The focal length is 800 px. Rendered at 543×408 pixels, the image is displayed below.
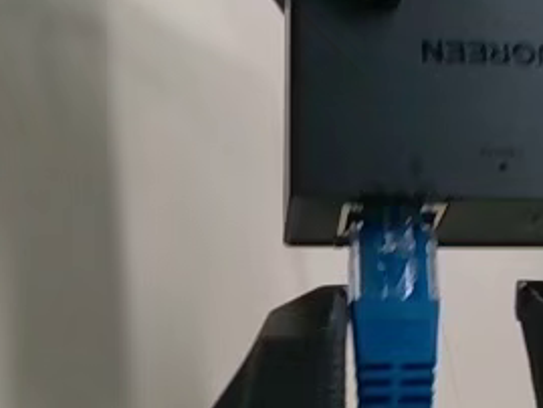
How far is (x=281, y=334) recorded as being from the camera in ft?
0.28

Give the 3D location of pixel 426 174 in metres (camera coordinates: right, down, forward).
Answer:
(0.021, -0.004, 0.108)

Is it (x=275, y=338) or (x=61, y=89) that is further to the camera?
(x=61, y=89)

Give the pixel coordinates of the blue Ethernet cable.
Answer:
[396,362]

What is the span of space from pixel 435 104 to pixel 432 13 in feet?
0.05

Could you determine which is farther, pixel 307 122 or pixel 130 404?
pixel 130 404

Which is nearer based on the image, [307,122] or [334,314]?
[334,314]

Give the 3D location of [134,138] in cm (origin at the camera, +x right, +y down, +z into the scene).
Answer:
(-4.4, -2.1, 26.4)

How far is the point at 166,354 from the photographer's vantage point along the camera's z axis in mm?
229

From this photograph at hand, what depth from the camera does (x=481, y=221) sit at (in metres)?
0.11

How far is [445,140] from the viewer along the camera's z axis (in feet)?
0.36

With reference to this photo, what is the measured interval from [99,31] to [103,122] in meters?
0.04

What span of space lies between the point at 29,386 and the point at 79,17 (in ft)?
0.43

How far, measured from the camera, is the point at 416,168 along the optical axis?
109 millimetres

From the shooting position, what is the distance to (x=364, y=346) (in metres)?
0.10

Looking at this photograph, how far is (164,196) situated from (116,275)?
1.52 inches

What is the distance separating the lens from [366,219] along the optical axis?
10.8 cm

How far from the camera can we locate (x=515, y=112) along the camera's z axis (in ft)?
0.36
